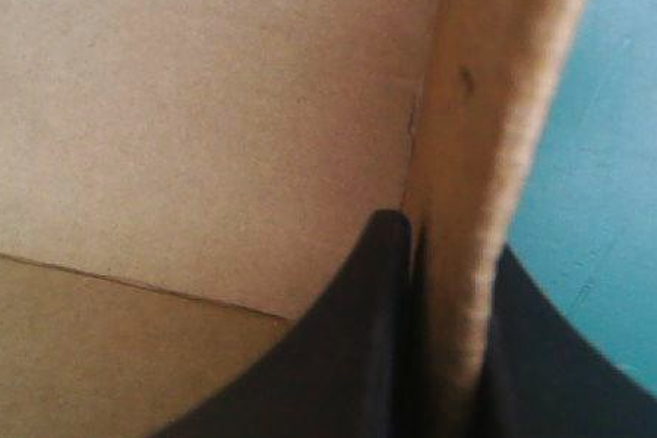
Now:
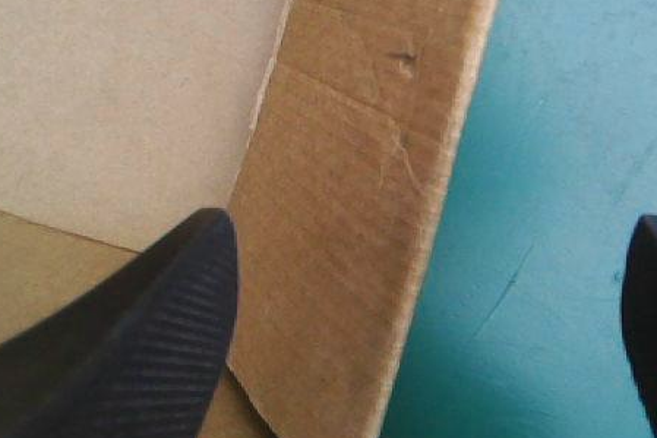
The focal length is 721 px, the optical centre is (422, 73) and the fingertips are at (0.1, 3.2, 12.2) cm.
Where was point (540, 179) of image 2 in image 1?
[626, 151]
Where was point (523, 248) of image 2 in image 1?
[600, 245]
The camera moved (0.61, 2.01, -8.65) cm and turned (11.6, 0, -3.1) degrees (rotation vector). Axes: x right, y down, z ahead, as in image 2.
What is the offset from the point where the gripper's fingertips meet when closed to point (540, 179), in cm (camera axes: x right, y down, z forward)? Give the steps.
In image 1: (626, 151)
Lens distortion: small
Corrected for the turn = (626, 151) rotated by (-11.6, 0, 3.1) degrees = (627, 316)
Parallax in y = 316 - 179 = 137 px
Pixels from centre = 316 - 73 = 243 px
Depth = (focal length * move down - pixels from centre * move ahead) / parallax = (721 * 2.01 - 243 * (-8.65)) / 137 = (1449.21 - (-2101.95)) / 137 = 3551.16 / 137 = 25.9 cm
Right of the camera = (x - centre x) * depth / focal length = (540 - 422) * 25.9 / 721 = 4.2 cm
Down from the camera = (y - centre y) * depth / focal length = (179 - 73) * 25.9 / 721 = 3.8 cm
Offset = (right, down, depth) - fingertips = (4.2, 3.8, 25.9) - (0.1, 3.2, 12.2) = (4.1, 0.6, 13.7) cm
Between the fingers? no
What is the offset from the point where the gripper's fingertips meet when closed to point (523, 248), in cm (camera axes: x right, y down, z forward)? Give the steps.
In image 1: (600, 245)
Lens distortion: small
Corrected for the turn = (600, 245) rotated by (-11.6, 0, 3.1) degrees = (599, 420)
Parallax in y = 420 - 248 = 172 px
Pixels from centre = 420 - 73 = 347 px
Depth = (focal length * move down - pixels from centre * move ahead) / parallax = (721 * 2.01 - 347 * (-8.65)) / 172 = (1449.21 - (-3001.55)) / 172 = 4450.76 / 172 = 25.9 cm
Right of the camera = (x - centre x) * depth / focal length = (523 - 422) * 25.9 / 721 = 3.6 cm
Down from the camera = (y - centre y) * depth / focal length = (248 - 73) * 25.9 / 721 = 6.3 cm
Offset = (right, down, depth) - fingertips = (3.6, 6.3, 25.9) - (0.1, 3.2, 12.2) = (3.5, 3.1, 13.7) cm
Between the fingers? no
